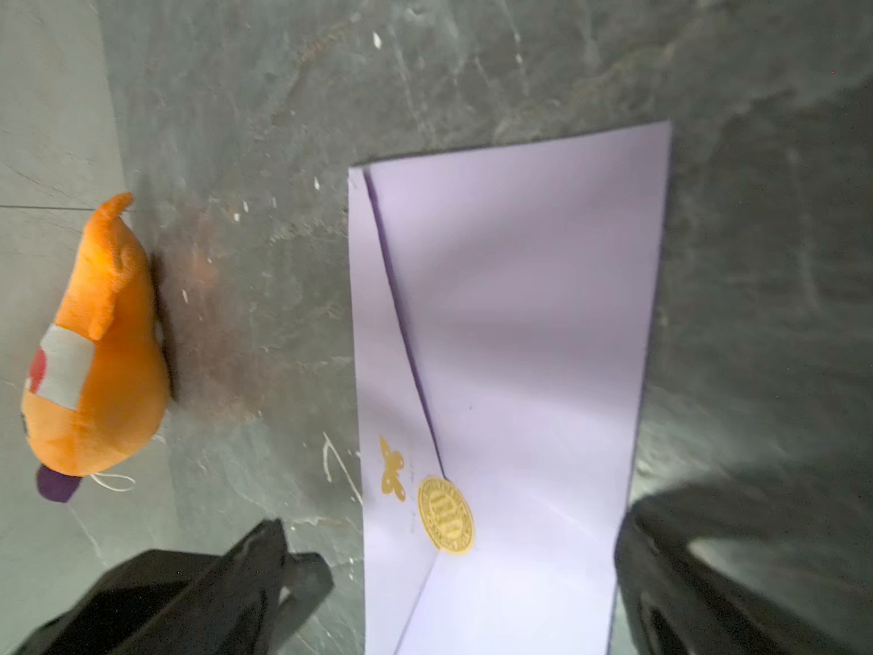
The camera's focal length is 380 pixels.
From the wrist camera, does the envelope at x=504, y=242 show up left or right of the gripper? For the envelope at x=504, y=242, it's right.
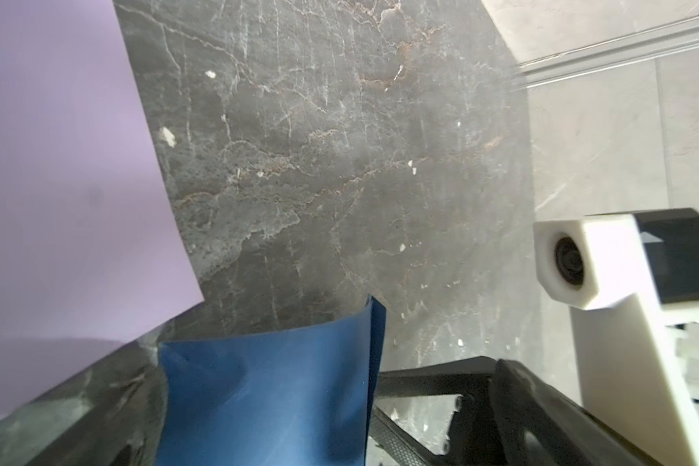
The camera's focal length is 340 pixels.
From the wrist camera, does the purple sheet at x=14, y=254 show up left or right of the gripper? For the purple sheet at x=14, y=254, it's left.
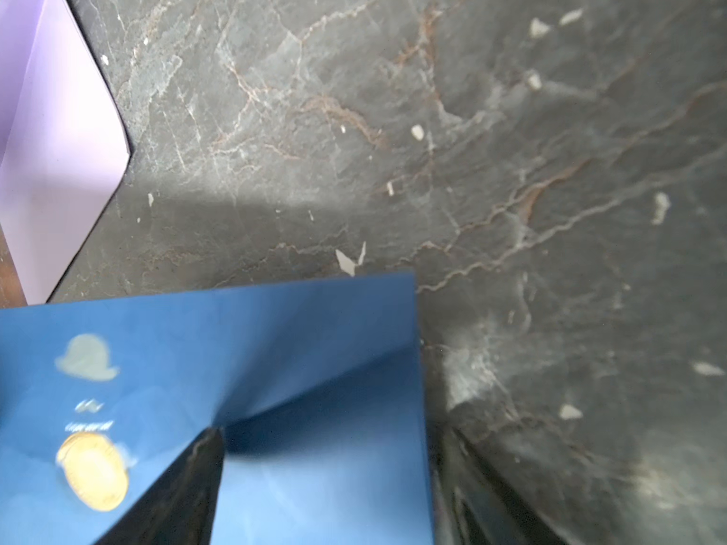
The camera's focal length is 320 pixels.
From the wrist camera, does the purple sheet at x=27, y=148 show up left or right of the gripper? For the purple sheet at x=27, y=148, it's left.
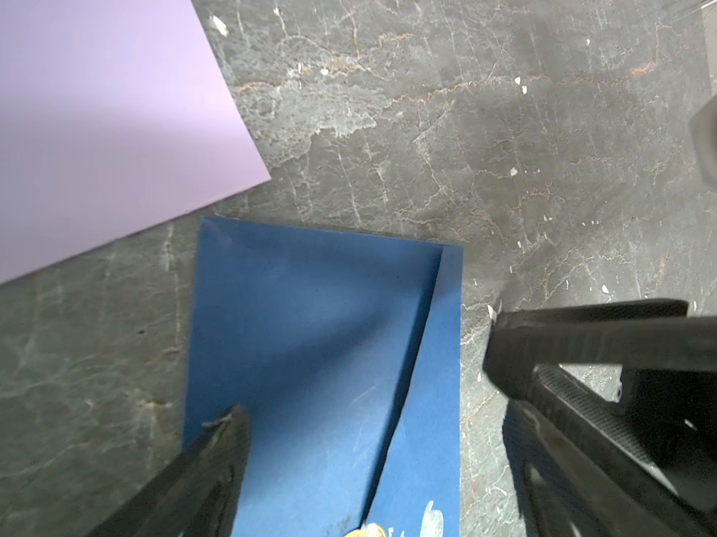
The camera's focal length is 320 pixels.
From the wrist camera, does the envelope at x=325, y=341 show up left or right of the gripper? For the envelope at x=325, y=341, it's left.
